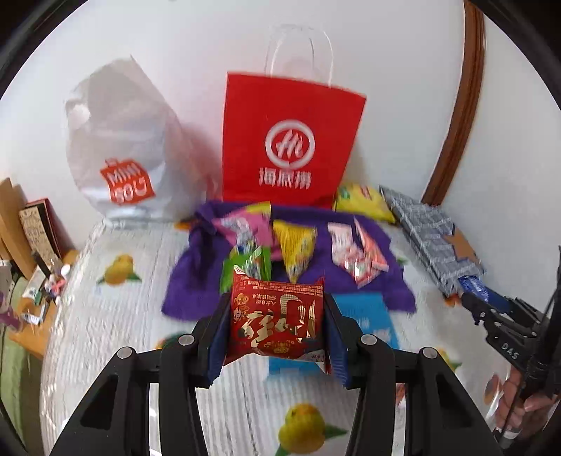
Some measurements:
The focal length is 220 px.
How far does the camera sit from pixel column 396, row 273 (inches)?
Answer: 12.4 inches
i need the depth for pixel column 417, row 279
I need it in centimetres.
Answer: 35.5 centimetres
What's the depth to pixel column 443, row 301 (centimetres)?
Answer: 32.0 centimetres
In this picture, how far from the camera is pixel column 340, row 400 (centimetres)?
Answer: 19.5 centimetres
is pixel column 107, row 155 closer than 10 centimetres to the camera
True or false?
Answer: False
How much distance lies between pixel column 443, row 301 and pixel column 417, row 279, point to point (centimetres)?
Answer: 7.7 centimetres
